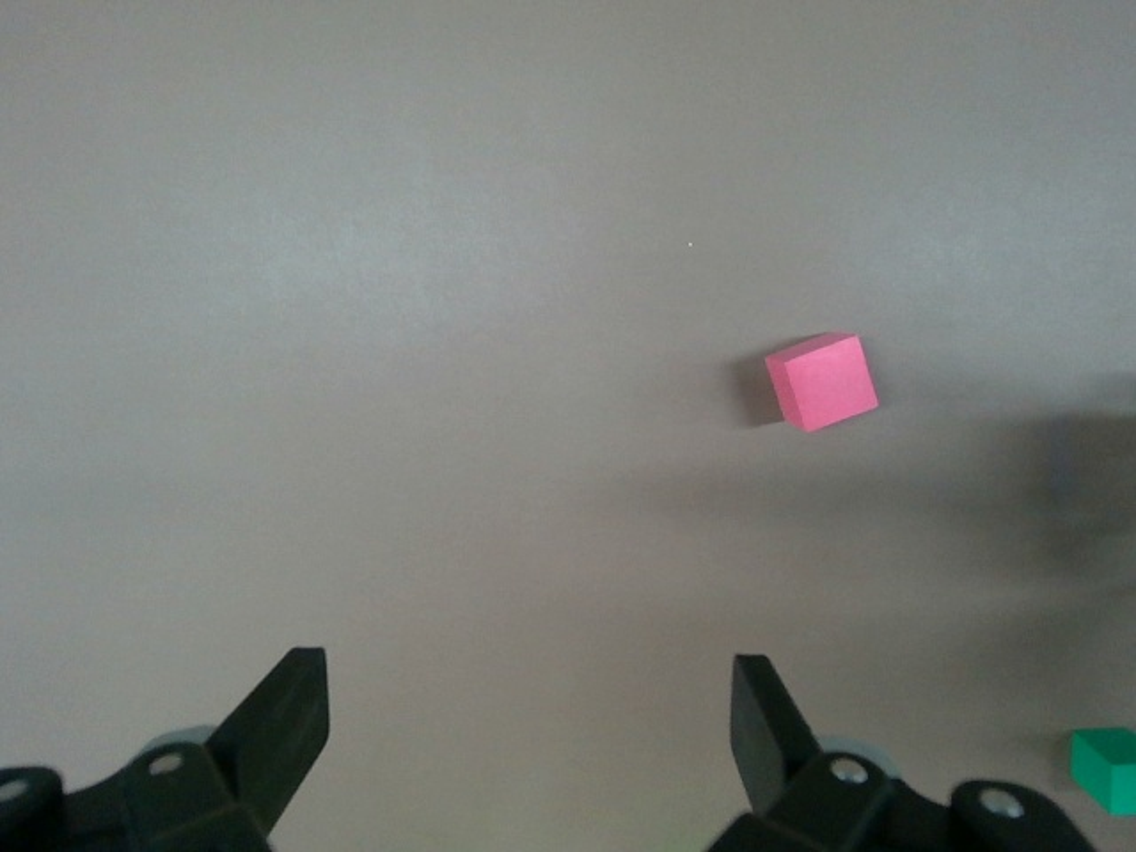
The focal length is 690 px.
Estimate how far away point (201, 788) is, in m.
0.100
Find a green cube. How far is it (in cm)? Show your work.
Pixel: (1103, 762)
Edges: (1103, 728), (1103, 806)
Apparent span = 806 - 728 = 78 px
True span ~ 6.6 cm
Distance from the camera = focal length * true span / apparent span = 690 * 6.6 / 78 = 58.4 cm
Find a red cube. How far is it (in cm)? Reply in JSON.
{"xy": [822, 380], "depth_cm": 53.1}
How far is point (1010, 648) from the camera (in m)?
0.627
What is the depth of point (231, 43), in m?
0.557
